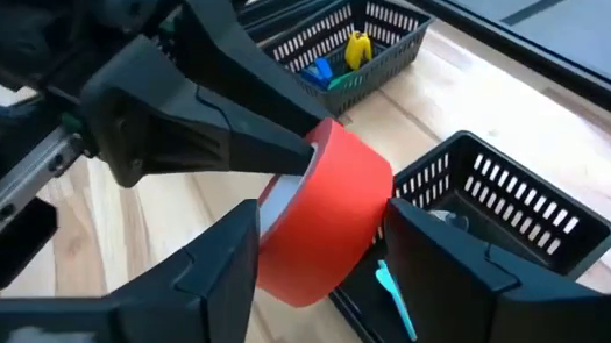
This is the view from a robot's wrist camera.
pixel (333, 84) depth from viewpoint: 34.0 cm.
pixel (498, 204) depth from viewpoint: 28.2 cm.
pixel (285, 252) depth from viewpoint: 10.4 cm.
